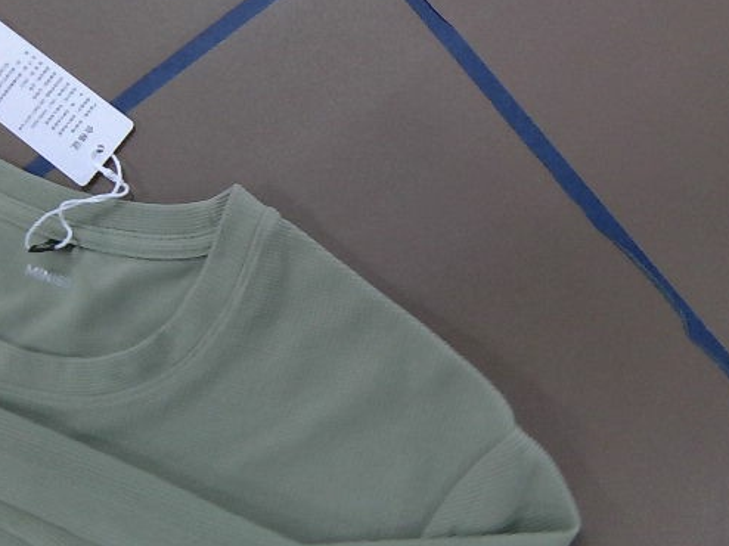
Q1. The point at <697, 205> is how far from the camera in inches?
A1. 12.1

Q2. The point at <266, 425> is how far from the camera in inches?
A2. 12.5

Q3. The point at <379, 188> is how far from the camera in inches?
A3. 12.8

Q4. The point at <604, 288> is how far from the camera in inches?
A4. 12.2

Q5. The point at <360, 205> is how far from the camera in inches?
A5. 12.8

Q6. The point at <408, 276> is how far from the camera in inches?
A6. 12.5

